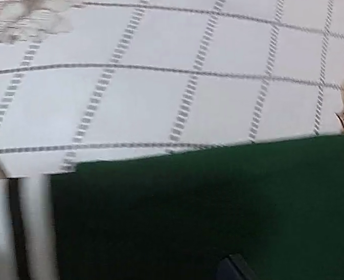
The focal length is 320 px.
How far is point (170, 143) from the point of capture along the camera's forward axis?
0.665 ft

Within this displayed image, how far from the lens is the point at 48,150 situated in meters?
0.18

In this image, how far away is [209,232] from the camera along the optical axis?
0.589 ft

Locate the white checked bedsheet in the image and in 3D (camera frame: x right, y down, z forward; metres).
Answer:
(165,33), at (-0.002, -0.078, 0.222)

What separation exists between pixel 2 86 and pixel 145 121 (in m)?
0.10

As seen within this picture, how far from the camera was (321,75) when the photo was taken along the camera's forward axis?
0.840 feet

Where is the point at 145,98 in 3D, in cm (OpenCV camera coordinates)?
(-1.7, -2.7, 20.5)

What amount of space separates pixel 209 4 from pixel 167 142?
12.6cm

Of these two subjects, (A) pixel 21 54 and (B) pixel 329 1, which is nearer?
(A) pixel 21 54

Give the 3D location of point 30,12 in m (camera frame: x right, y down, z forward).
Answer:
(-0.099, -0.097, 0.198)

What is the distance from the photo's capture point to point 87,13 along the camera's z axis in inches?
8.23

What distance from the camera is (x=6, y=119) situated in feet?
0.59

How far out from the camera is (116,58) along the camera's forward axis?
0.21m

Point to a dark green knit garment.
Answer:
[267, 228]

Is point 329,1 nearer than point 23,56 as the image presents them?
No

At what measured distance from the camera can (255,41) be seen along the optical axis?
244 millimetres

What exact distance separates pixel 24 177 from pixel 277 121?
18.4cm

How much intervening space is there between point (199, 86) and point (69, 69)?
3.58 inches
